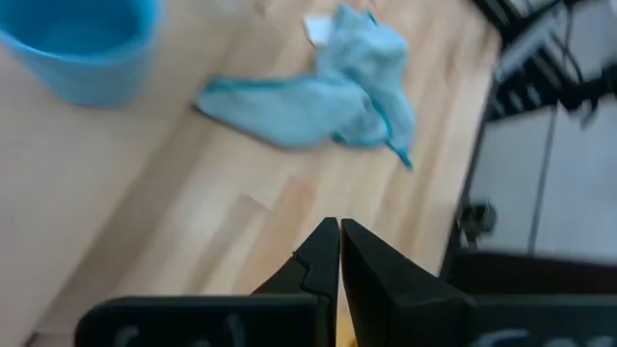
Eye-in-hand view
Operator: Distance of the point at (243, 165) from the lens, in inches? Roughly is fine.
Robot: 13 in
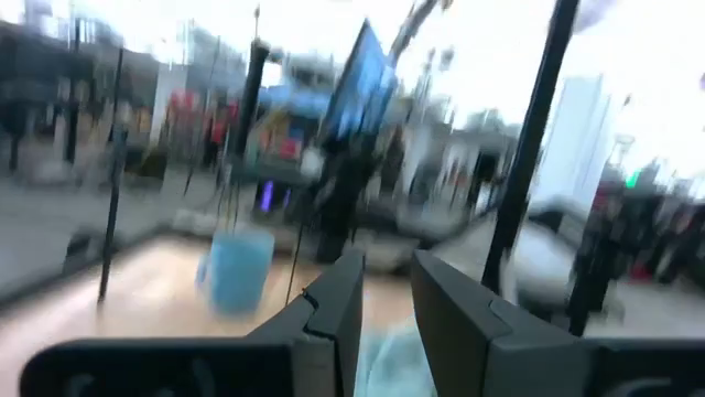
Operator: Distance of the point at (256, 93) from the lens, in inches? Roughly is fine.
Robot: 50 in
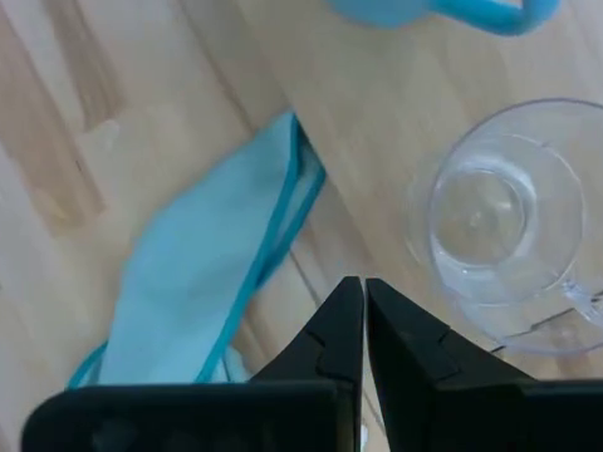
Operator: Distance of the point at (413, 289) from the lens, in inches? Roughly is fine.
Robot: 8 in
